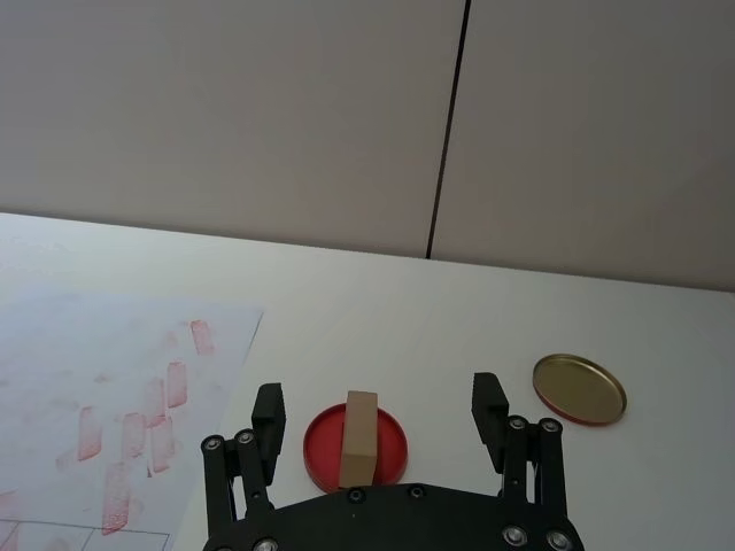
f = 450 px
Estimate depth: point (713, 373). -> I'd say 42.2 centimetres.
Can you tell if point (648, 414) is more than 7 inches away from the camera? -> Yes
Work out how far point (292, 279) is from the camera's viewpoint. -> That's 47.6 centimetres.
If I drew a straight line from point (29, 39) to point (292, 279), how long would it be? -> Close to 35.0 centimetres.
